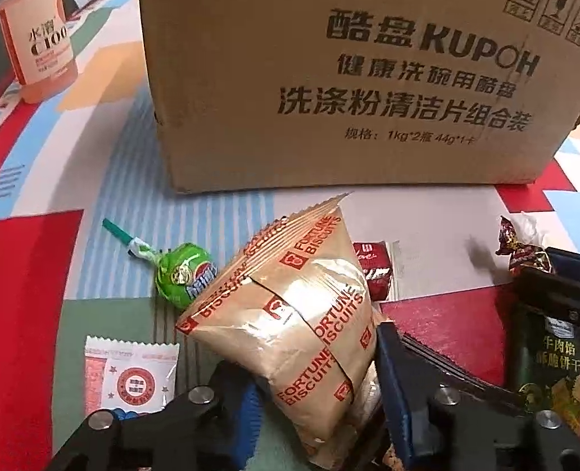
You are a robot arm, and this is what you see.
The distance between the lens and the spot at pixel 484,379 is 12.4 cm.
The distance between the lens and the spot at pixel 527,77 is 12.3 cm.
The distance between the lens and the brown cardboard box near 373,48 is 11.4 cm.
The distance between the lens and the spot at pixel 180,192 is 16.7 cm.
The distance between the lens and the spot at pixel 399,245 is 16.4 cm.
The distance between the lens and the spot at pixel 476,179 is 18.5 cm.
